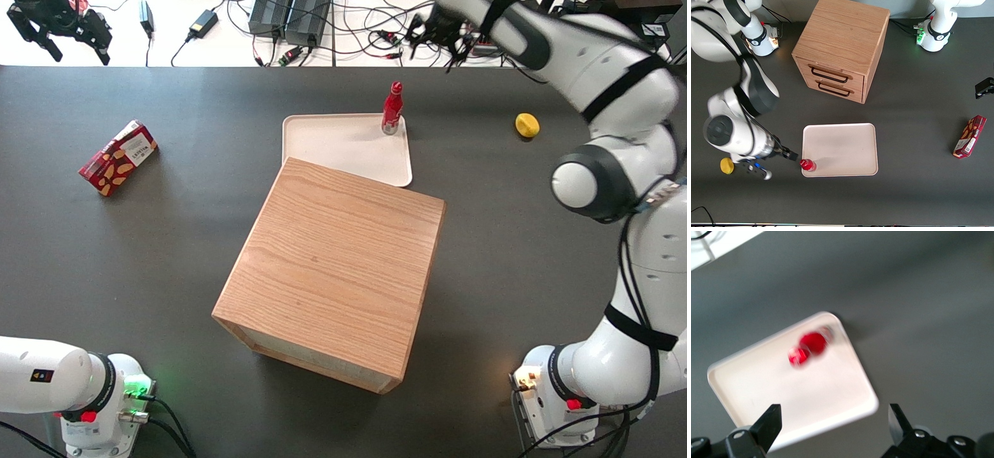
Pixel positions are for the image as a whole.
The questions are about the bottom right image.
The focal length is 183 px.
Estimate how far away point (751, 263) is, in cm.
41.2
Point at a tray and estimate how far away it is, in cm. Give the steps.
Position in the image: (795, 387)
Endpoints: (767, 337), (815, 435)
Apparent size = sqrt((815 - 767)^2 + (435 - 337)^2) = 109 px
True size ≈ 28.9 cm
Depth = focal length * true size / apparent size = 183 * 28.9 / 109 = 48.5 cm
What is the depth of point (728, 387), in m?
0.481
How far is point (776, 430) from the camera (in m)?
0.131
